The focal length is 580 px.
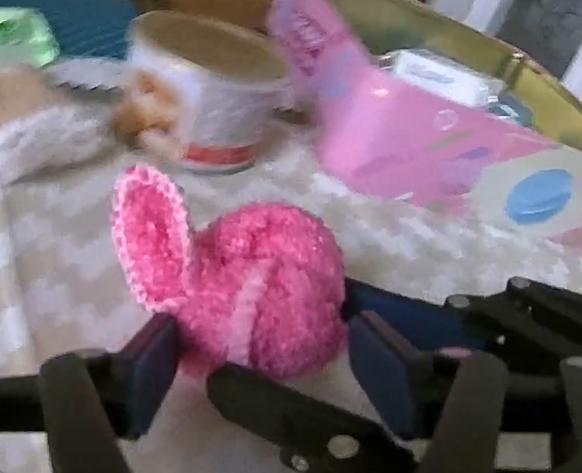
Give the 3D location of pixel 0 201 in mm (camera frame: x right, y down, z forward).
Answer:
(-114, -12, 205)

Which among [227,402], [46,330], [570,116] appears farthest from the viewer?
[570,116]

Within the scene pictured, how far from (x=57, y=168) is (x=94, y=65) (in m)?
0.119

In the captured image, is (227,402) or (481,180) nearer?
(227,402)

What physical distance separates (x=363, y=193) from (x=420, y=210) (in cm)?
3.9

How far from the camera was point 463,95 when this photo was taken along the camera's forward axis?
1.550ft

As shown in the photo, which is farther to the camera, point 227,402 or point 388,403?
point 227,402

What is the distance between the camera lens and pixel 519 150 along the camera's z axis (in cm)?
32.8

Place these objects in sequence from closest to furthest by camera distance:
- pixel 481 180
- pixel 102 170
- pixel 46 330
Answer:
pixel 46 330, pixel 102 170, pixel 481 180

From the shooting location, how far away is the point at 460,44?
0.603 metres

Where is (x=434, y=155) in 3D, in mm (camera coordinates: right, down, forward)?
(83, -46, 321)

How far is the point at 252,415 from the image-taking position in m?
0.140

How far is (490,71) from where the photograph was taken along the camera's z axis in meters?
0.624

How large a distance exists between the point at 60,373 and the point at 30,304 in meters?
0.097

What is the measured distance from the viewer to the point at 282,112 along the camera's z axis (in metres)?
0.371

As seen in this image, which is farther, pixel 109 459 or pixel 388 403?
pixel 388 403

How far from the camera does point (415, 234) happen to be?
12.14 inches

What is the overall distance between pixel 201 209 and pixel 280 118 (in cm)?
13.2

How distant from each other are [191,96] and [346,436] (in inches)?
6.93

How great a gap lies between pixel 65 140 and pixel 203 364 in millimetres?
128

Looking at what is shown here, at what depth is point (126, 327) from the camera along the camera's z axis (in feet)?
0.611

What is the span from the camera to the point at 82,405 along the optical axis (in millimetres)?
80

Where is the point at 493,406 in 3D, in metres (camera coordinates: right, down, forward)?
(0.030, 0.026, 0.080)
